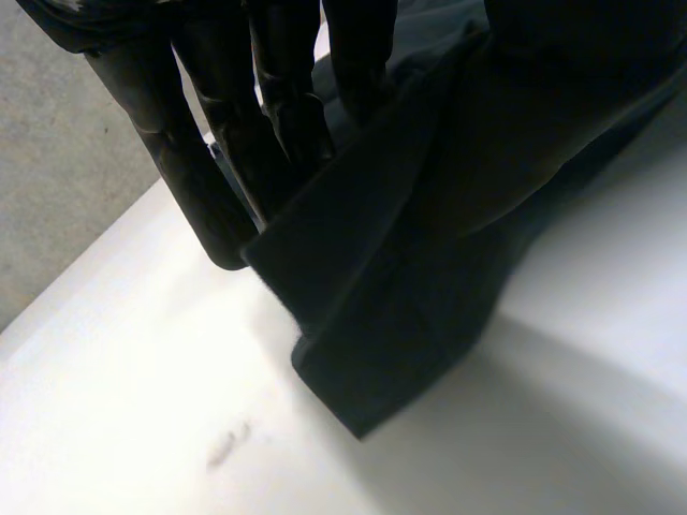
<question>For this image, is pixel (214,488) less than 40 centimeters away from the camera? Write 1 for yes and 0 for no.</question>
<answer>1</answer>
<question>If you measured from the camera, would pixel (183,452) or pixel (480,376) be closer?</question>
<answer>pixel (480,376)</answer>
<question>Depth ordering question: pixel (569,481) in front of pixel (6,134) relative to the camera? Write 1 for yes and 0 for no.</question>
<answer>1</answer>
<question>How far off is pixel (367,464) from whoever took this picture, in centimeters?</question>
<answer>about 16.0 centimeters</answer>
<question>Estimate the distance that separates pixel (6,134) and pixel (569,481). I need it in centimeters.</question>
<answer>about 72.6 centimeters</answer>
